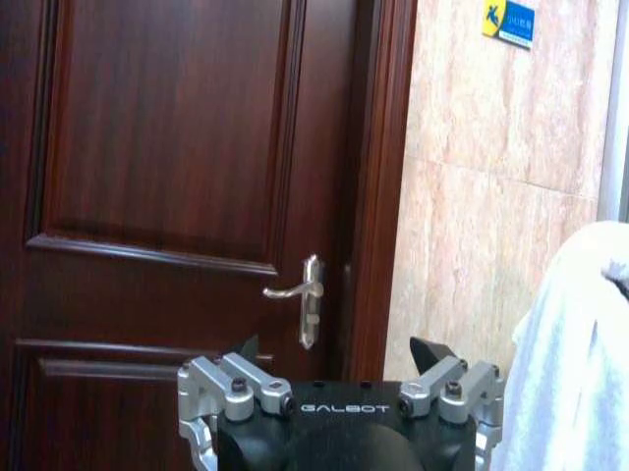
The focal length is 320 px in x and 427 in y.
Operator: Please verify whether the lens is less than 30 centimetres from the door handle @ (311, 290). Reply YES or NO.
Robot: NO
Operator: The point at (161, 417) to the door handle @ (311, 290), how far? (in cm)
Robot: approximately 32.9 centimetres
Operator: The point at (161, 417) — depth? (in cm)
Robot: approximately 59.0 centimetres
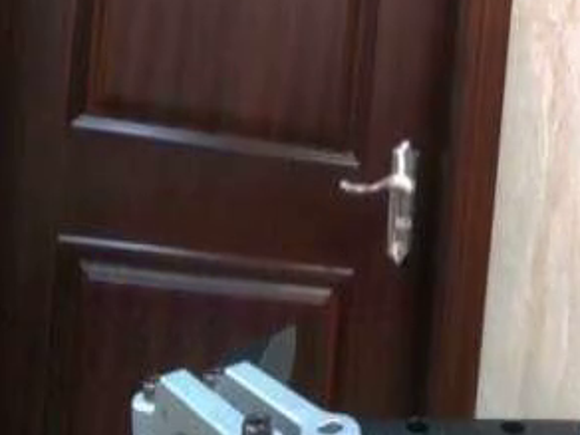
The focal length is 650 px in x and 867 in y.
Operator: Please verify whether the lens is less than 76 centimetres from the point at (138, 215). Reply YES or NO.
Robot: NO
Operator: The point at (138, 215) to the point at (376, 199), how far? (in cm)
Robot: approximately 35.4 centimetres
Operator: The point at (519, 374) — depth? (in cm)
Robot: approximately 93.1 centimetres
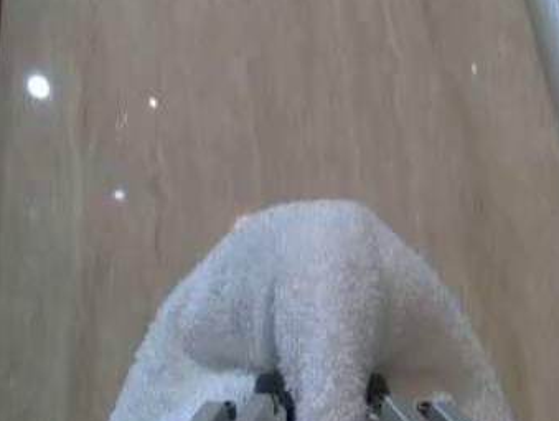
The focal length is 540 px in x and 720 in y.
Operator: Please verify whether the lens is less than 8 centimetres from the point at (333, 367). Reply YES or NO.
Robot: NO
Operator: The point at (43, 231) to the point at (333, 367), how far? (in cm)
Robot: approximately 38.1 centimetres
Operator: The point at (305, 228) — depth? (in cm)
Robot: approximately 21.9 centimetres
